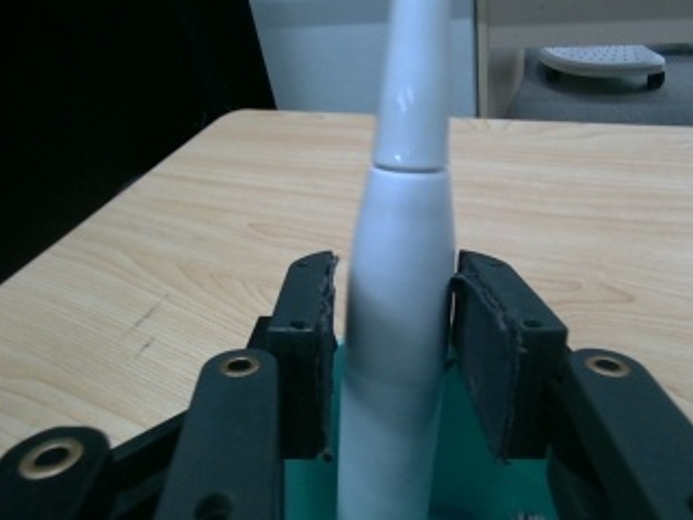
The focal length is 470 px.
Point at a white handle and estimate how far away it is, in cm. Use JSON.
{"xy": [401, 250], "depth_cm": 9.0}
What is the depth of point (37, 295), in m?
0.337
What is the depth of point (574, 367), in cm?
6.7
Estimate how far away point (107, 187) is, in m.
1.190
